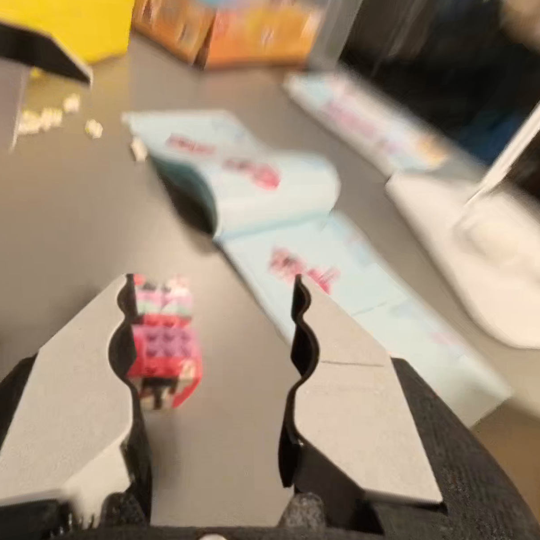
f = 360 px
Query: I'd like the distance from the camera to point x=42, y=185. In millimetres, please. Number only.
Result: 253
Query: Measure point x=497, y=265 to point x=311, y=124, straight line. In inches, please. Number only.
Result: 10.6
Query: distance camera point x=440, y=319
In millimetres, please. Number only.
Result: 296
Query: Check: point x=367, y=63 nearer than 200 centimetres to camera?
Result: no
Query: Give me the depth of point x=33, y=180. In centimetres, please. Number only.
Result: 25.3
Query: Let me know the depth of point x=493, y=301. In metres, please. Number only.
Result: 0.332
